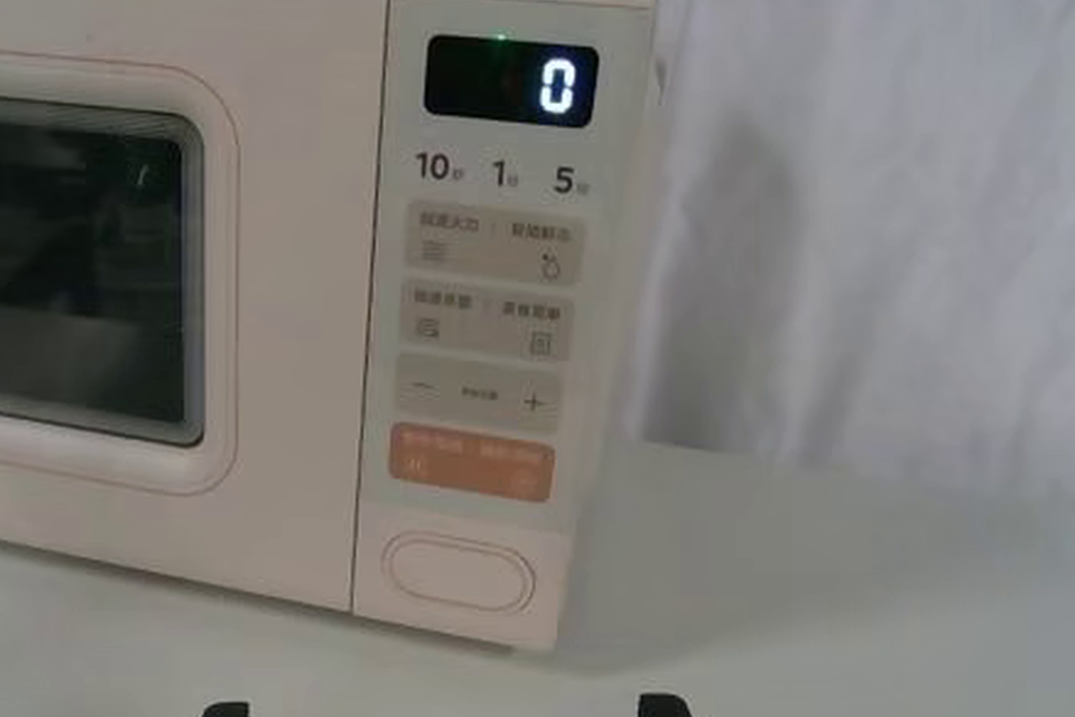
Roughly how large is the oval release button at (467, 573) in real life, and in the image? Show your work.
True span ≈ 5.8 cm
Endpoints: (383, 557), (533, 586)
Span in the image = sqrt((533 - 383)^2 + (586 - 557)^2) = 153 px
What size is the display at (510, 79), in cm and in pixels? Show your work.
True span ≈ 5.2 cm
Endpoints: (428, 71), (594, 88)
Span in the image = sqrt((594 - 428)^2 + (88 - 71)^2) = 167 px
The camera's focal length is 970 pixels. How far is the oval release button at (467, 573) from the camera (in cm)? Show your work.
Depth = focal length * true span / span in the image = 970 * 5.8 / 153 = 36.8 cm
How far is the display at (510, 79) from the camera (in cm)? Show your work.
Depth = focal length * true span / span in the image = 970 * 5.2 / 167 = 30.2 cm
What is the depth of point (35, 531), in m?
0.411
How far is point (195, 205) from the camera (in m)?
0.342
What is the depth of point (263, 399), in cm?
36.1
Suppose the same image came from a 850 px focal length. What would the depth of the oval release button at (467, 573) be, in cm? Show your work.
Depth = focal length * true span / span in the image = 850 * 5.8 / 153 = 32.2 cm
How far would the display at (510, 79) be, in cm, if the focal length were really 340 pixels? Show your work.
Depth = focal length * true span / span in the image = 340 * 5.2 / 167 = 10.6 cm
